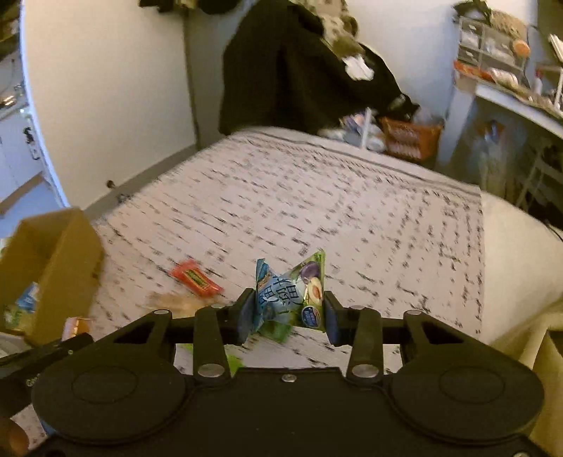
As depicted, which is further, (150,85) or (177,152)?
(177,152)

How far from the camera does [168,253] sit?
13.02 inches

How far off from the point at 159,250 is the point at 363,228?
0.283 m

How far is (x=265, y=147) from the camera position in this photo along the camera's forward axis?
52.8 cm

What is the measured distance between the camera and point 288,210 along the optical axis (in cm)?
38.3

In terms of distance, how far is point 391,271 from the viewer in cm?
28.8

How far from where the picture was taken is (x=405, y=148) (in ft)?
1.730

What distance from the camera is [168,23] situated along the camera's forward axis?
958 millimetres

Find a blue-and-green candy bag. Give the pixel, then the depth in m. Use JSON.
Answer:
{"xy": [291, 295], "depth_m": 0.113}

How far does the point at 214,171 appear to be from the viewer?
18.62 inches

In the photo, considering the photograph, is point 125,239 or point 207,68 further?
point 207,68

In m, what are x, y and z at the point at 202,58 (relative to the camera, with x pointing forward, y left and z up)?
(1.145, 0.469, 0.938)

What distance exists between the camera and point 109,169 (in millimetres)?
1089

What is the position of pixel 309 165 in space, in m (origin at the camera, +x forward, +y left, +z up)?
(0.471, -0.037, 0.122)

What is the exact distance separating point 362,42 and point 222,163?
2.295 feet

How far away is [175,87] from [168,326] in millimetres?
1546

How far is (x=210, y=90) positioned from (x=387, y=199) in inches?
49.68

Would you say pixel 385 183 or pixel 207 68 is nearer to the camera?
pixel 385 183
